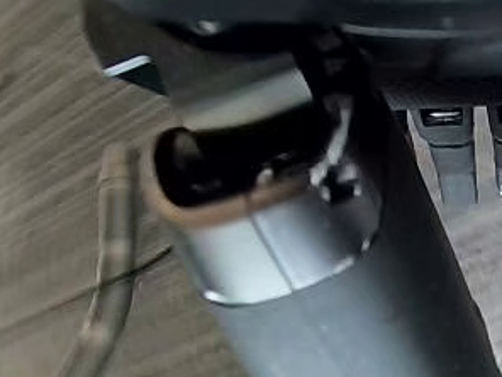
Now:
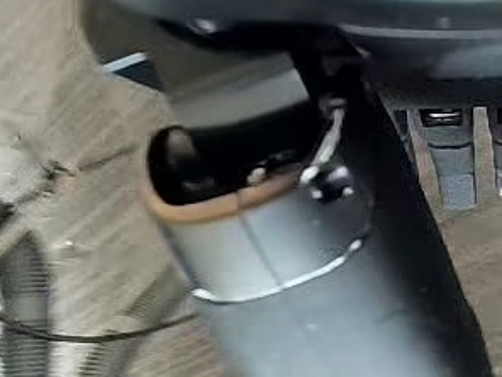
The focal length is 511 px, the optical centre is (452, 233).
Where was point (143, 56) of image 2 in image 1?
on the gripper
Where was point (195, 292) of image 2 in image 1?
on the gripper
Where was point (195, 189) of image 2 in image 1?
on the gripper
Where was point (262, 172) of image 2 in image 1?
on the gripper
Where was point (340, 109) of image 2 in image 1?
on the gripper
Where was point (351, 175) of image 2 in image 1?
on the gripper
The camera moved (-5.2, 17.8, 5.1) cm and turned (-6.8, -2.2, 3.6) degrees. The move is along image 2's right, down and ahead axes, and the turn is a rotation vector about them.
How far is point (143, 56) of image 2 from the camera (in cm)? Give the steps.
In image 1: it moves with the camera, so can't triangulate
Depth by eye ≈ 6.1 cm
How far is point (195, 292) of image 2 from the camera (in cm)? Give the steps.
In image 1: it moves with the camera, so can't triangulate
Depth by eye ≈ 6.3 cm
